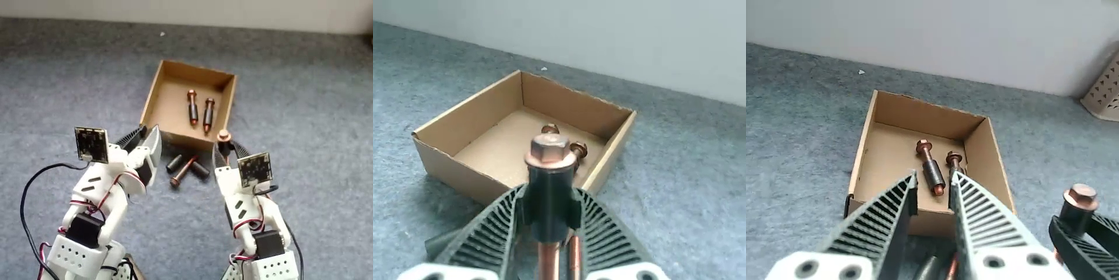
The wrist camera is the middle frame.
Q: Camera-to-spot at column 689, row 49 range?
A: Looking through the camera, the spot at column 689, row 49 is about 396 mm away.
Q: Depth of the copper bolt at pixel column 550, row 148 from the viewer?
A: The camera is separated from the copper bolt at pixel column 550, row 148 by 98 mm.
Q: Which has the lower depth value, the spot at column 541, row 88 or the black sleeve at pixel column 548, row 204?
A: Looking at the spot at column 541, row 88 and the black sleeve at pixel column 548, row 204, what sits nearer the lens is the black sleeve at pixel column 548, row 204.
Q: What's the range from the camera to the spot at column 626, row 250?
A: The spot at column 626, row 250 has a depth from the camera of 82 mm.
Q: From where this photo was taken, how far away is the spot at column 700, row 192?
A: From the lens, the spot at column 700, row 192 is about 271 mm away.
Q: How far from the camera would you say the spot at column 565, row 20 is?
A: The photo places the spot at column 565, row 20 at a depth of 423 mm.
